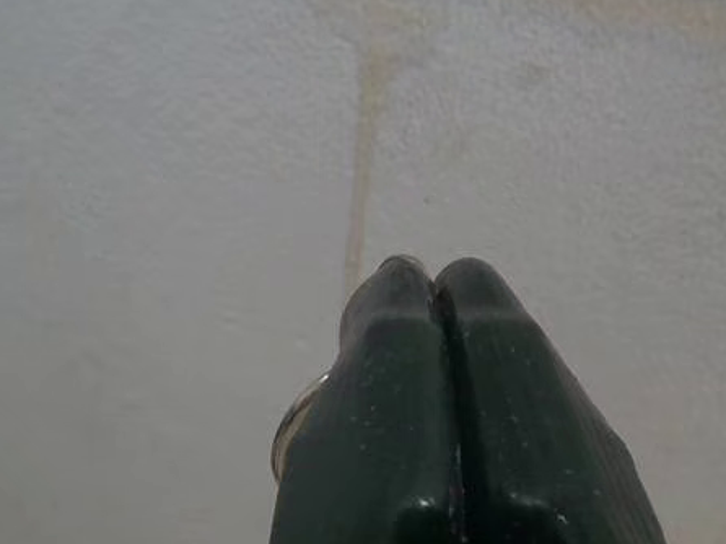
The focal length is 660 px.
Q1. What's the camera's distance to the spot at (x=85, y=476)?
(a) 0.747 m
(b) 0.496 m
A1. b

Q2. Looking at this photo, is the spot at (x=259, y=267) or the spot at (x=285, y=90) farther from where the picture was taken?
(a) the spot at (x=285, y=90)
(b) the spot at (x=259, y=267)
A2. b

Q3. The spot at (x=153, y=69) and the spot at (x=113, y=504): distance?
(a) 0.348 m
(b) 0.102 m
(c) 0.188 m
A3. a

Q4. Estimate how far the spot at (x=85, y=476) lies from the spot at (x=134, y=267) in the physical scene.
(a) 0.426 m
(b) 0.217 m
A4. b

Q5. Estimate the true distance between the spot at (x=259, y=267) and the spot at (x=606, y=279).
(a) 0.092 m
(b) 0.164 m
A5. b

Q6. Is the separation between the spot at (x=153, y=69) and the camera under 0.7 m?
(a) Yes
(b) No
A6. a

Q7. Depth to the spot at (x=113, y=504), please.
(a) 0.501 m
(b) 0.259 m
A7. a

